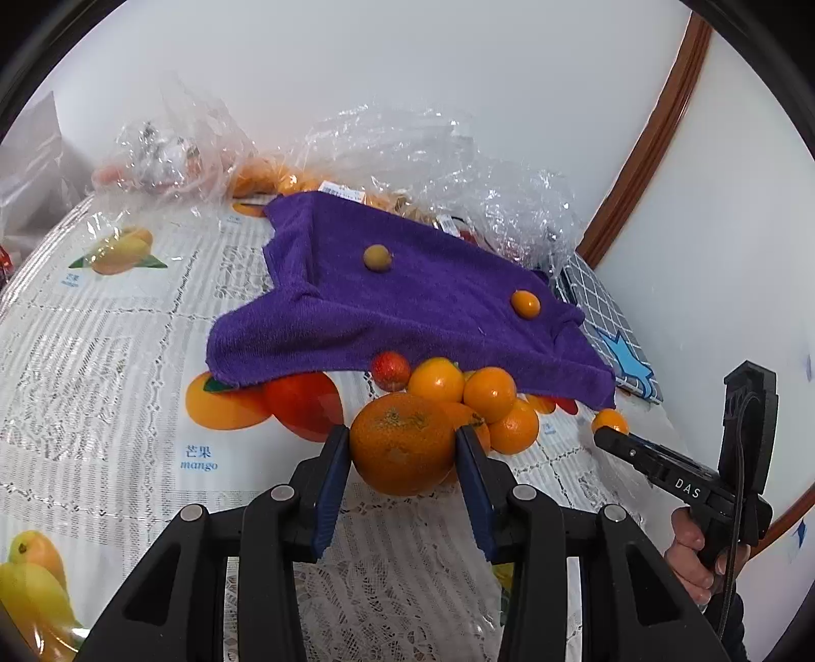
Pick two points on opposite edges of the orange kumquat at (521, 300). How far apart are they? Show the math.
True size ≈ 4.0 cm
Edges: (513, 292), (537, 316)
Size in the image = √((537 - 513)² + (316 - 292)²) = 34 px
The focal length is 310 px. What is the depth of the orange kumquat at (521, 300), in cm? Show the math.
Depth = focal length · true size / size in the image = 310 · 4.0 / 34 = 36.5 cm
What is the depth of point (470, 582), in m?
0.117
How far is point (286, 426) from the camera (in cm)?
13.9
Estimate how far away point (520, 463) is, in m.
0.191
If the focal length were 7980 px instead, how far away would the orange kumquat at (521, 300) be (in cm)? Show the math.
Depth = focal length · true size / size in the image = 7980 · 4.0 / 34 = 938.8 cm
